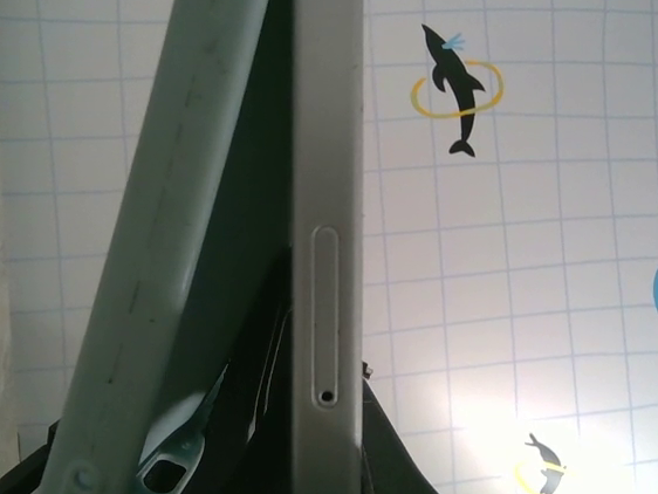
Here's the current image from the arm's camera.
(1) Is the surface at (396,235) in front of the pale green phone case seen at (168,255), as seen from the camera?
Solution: no
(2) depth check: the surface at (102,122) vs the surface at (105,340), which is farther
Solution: the surface at (102,122)
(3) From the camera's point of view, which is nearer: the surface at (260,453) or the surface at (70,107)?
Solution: the surface at (260,453)
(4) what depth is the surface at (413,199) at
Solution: 628 mm
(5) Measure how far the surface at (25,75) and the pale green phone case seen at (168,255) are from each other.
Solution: 621 mm
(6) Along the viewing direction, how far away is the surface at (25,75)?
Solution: 544 mm
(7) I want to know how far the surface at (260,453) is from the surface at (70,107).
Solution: 613 mm
